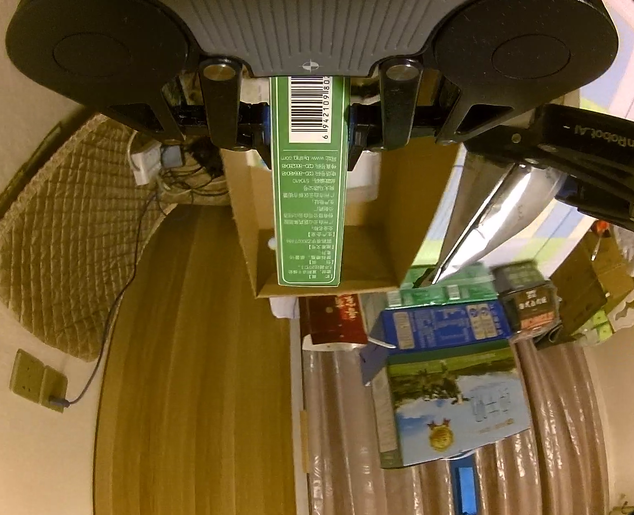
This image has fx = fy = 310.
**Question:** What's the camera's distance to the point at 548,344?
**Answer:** 1374 millimetres.

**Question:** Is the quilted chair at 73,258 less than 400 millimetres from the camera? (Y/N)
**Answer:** N.

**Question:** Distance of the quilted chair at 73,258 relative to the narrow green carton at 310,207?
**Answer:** 628 millimetres.

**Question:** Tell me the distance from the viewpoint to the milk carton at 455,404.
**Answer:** 455 millimetres.

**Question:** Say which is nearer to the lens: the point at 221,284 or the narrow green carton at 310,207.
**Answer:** The narrow green carton at 310,207.

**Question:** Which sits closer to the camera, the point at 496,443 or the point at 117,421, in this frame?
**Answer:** The point at 117,421.

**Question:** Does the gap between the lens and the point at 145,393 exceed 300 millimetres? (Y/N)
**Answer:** Y.

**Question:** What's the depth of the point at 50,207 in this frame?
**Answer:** 414 millimetres.

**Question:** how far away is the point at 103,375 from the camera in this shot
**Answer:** 645 millimetres.

